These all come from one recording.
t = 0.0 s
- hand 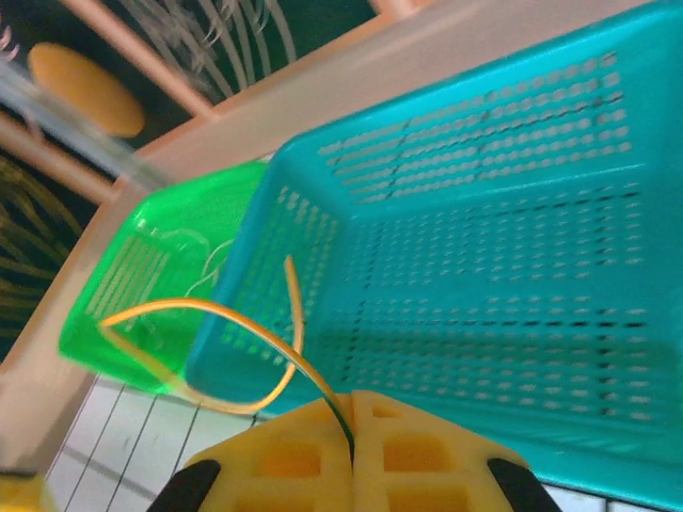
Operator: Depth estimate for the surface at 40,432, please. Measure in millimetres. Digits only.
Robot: 675
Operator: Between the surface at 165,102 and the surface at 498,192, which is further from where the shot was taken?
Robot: surface at 165,102
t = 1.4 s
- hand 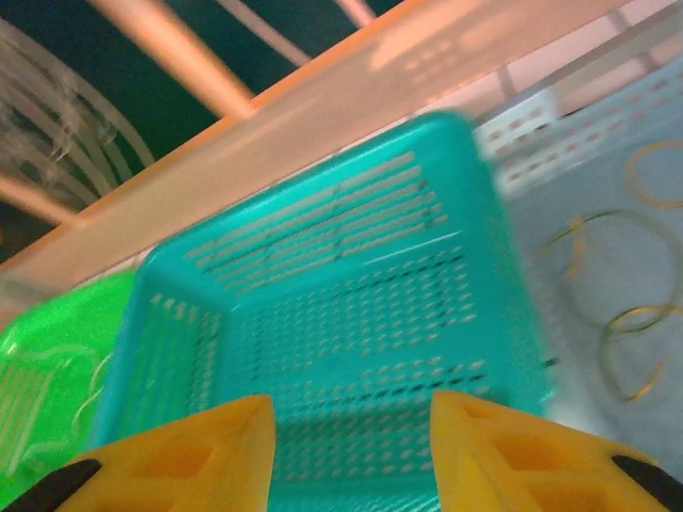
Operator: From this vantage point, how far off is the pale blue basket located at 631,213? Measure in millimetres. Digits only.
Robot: 284
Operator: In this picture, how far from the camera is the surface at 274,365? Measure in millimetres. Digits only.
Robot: 408
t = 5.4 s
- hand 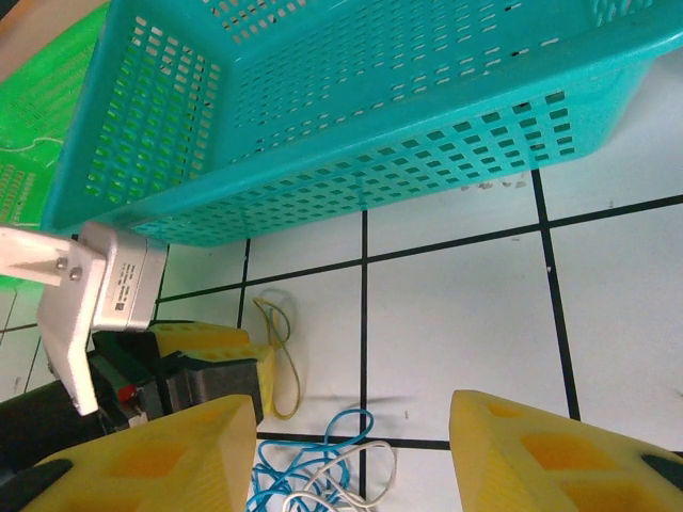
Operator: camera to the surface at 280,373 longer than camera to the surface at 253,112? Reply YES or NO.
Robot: NO
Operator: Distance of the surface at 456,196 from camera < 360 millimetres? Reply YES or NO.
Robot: YES
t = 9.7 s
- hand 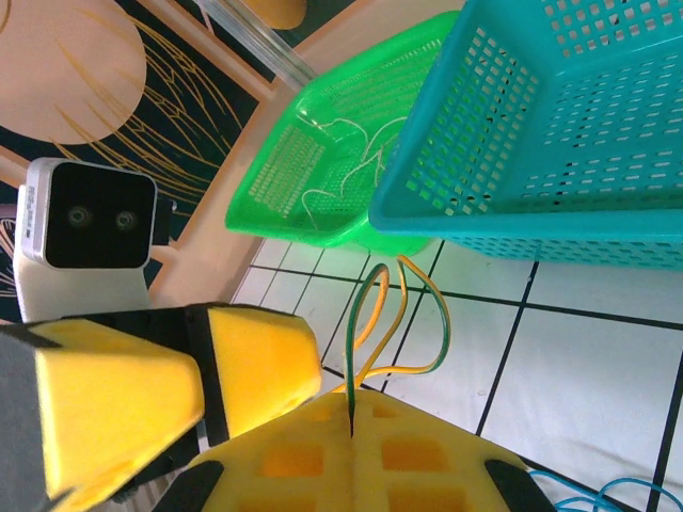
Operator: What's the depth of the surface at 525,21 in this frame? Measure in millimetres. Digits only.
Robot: 362
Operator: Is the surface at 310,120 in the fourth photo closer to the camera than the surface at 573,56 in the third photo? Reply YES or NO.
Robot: NO
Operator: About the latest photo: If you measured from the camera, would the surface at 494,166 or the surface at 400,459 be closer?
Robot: surface at 400,459
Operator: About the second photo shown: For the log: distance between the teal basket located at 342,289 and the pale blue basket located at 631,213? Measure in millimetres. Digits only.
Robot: 238
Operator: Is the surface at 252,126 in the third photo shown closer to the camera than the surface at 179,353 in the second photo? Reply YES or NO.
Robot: YES
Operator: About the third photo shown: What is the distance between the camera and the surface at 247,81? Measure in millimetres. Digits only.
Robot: 380
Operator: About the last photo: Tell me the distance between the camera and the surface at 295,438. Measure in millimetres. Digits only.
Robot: 71
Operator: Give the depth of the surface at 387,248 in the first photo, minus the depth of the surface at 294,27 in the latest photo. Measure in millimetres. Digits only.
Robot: -318
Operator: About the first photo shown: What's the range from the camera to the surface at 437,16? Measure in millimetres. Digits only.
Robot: 424
